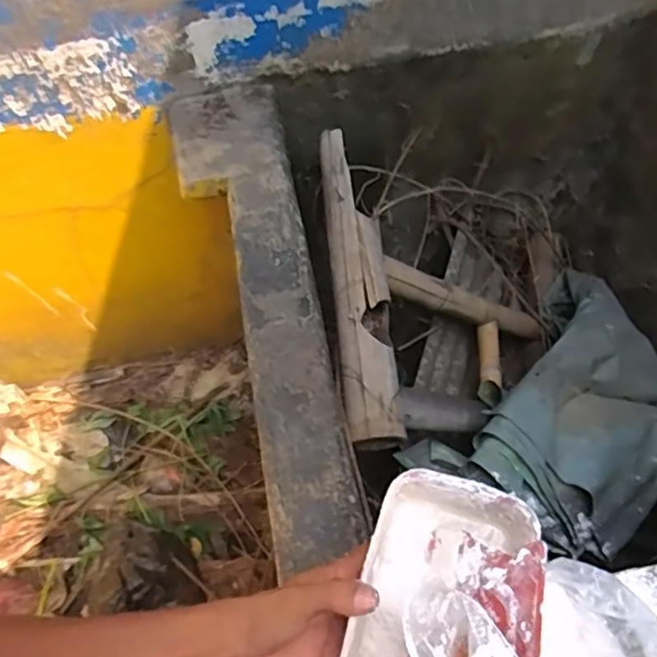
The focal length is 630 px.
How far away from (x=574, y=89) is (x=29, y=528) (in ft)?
4.55

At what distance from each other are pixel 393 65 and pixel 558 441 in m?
0.61

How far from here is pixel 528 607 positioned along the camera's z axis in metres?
0.39

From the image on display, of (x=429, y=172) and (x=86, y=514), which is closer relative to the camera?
(x=429, y=172)

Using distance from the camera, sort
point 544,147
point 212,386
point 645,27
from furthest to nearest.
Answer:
1. point 212,386
2. point 544,147
3. point 645,27

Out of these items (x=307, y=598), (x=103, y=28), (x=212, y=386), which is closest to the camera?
(x=307, y=598)

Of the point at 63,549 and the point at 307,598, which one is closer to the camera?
the point at 307,598

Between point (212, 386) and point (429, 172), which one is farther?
point (212, 386)

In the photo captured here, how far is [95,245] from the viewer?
1.20m

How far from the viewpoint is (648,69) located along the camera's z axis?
1022 mm

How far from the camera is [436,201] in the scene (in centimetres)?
118.2

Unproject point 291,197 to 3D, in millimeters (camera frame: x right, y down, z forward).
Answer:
(-50, -177, 859)

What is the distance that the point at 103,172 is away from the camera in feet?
3.43

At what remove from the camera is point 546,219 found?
1343 mm

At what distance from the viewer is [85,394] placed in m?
1.59

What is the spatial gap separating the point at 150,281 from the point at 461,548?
1005 mm

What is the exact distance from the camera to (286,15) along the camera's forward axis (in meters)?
0.87

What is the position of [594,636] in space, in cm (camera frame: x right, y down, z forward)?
(23.0, 26.6, 53.1)

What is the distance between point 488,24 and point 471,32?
2.6 centimetres

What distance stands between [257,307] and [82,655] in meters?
0.44

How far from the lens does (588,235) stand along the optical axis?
138.1 centimetres

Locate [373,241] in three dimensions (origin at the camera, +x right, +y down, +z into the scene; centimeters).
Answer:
(6.4, -12.3, 89.7)

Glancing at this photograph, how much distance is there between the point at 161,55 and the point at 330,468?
24.22 inches
